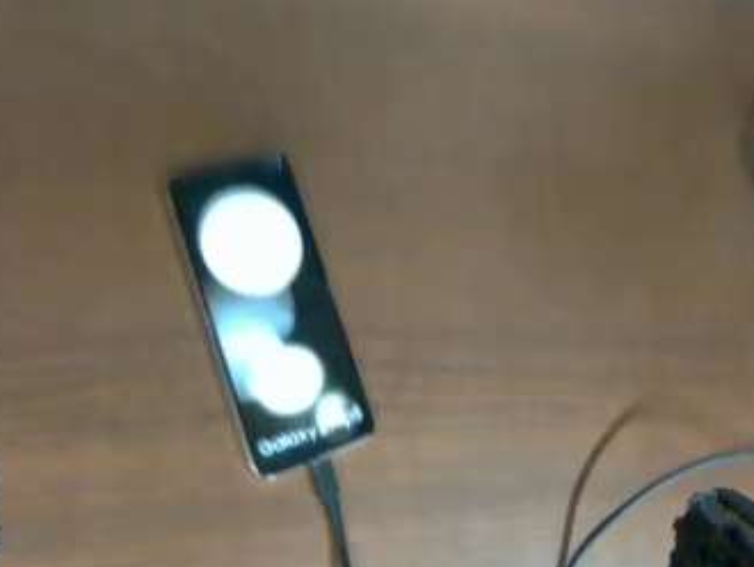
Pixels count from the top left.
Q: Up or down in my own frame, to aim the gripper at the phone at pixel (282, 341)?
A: down
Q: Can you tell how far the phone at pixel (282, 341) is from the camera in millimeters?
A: around 387 millimeters
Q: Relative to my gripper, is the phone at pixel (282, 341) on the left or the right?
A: left
